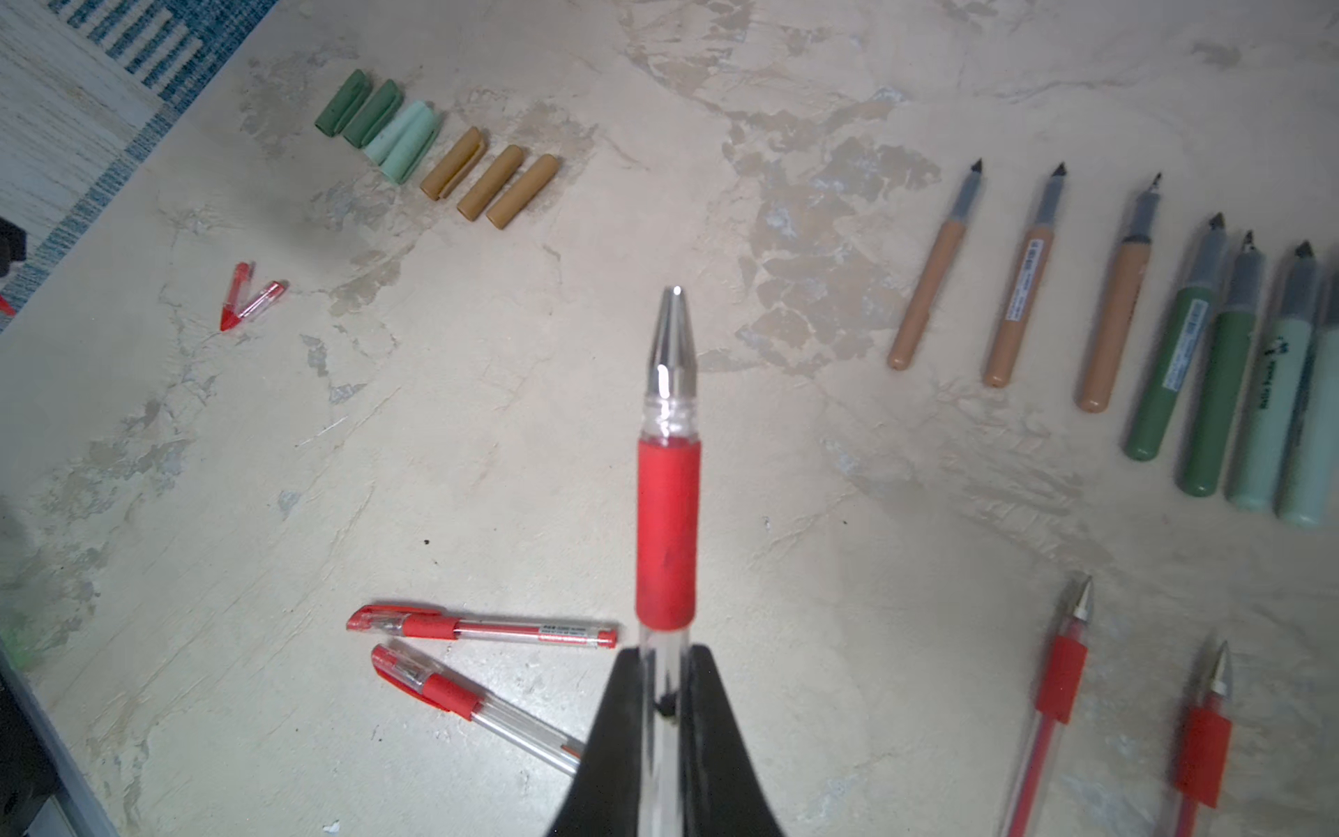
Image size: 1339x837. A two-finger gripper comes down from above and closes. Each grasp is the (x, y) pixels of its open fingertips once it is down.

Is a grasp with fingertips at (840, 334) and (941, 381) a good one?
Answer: No

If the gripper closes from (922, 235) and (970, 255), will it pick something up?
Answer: Yes

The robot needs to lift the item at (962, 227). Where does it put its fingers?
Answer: [[907, 251], [974, 271]]

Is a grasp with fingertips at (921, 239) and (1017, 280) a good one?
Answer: No

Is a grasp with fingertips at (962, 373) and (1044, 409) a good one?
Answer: No

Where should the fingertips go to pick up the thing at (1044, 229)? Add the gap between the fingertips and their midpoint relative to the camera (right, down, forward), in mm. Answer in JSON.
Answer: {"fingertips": [[990, 262], [1062, 281]], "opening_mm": 33, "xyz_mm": [183, -66, 237]}

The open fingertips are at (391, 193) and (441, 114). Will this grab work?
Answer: Yes

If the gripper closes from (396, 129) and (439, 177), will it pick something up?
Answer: No

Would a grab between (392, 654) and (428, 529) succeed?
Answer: No

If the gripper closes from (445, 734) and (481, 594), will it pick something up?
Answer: Yes

